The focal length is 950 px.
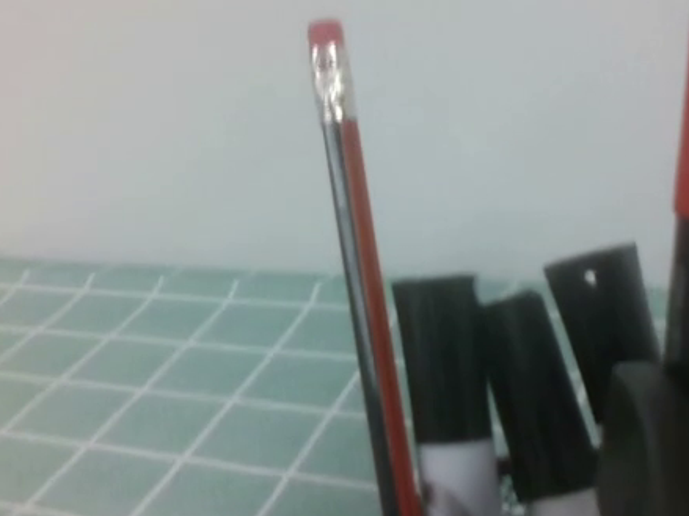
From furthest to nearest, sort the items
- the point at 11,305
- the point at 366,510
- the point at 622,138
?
the point at 11,305
the point at 622,138
the point at 366,510

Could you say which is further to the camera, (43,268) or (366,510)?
(43,268)

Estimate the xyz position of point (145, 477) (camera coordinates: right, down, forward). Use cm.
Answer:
(-7.9, 8.8, 37.9)

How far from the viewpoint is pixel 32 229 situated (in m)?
0.602

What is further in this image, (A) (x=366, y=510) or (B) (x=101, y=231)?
(B) (x=101, y=231)

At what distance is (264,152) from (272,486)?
203 mm

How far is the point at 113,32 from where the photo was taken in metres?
0.502

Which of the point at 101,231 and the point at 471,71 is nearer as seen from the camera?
the point at 471,71

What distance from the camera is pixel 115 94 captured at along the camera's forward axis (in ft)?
1.717

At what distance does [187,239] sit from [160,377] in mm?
124

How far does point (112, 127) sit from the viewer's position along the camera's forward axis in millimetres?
536

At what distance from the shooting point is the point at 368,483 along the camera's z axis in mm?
358

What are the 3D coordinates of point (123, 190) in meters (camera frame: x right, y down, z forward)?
(-0.130, -0.040, 0.556)

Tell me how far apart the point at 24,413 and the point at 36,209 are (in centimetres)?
18.3

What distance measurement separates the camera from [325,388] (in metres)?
0.421

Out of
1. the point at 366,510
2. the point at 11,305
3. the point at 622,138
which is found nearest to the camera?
the point at 366,510

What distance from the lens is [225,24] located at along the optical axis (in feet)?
1.556

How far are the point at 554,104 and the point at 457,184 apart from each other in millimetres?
66

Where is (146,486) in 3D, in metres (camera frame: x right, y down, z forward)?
(-0.078, 0.090, 0.373)

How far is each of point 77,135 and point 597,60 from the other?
0.297m

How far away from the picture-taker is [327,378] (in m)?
0.427

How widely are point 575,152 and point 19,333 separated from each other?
12.16 inches

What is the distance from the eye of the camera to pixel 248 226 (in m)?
0.536
